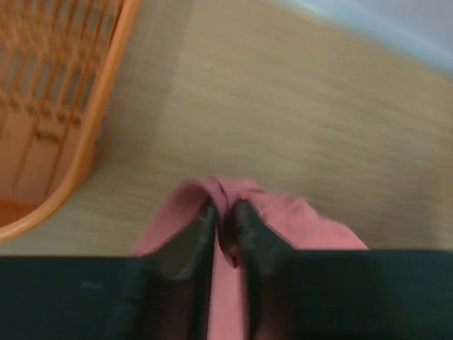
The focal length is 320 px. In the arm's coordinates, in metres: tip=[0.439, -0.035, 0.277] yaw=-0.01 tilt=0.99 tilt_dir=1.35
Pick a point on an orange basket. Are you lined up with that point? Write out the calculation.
Orange basket: pixel (52, 25)
Spot straight below the gripper: (228, 204)
Error right in the image ≈ -0.131 m
Error up in the image ≈ 0.190 m
Image right, in the arm's axes = (cos(yaw), sin(yaw)) = (cos(-0.01), sin(-0.01)) = (1.000, -0.010)
Image up, in the arm's axes = (-sin(yaw), cos(yaw)) = (0.010, 1.000)
Move = error right × image right + error up × image up = -0.131 × (1.000, -0.010) + 0.190 × (0.010, 1.000) = (-0.129, 0.191) m
Goal = tip + move = (0.439, -0.035) + (-0.129, 0.191) = (0.310, 0.156) m
Distance to move = √((-0.129)² + 0.191²) = 0.230 m
Lined up (within 0.02 m)? 0.230 ≥ 0.02, so no
